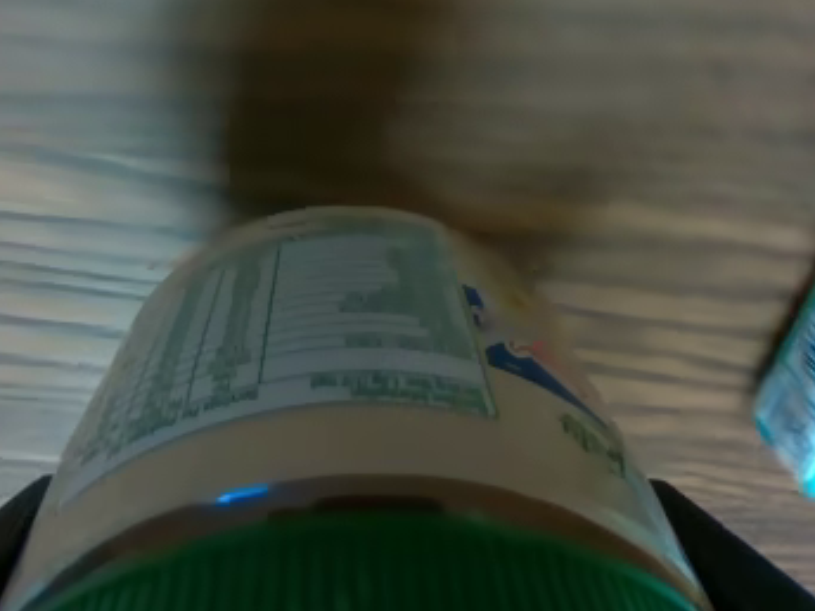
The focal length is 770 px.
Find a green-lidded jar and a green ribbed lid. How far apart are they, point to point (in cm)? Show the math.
Green-lidded jar: at (351, 493), depth ≈ 6.1 cm
Green ribbed lid: at (325, 588), depth ≈ 5.4 cm
Gap in the image plane ≈ 0.5 cm
Depth gap = 6.1 - 5.4 = 0.7 cm
Total distance = sqrt(gap in the image plane^2 + depth gap^2) = sqrt(0.5^2 + 0.7^2) = 0.9 cm
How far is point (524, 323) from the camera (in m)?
0.090
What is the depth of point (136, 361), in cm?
8.8
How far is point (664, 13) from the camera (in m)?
0.115
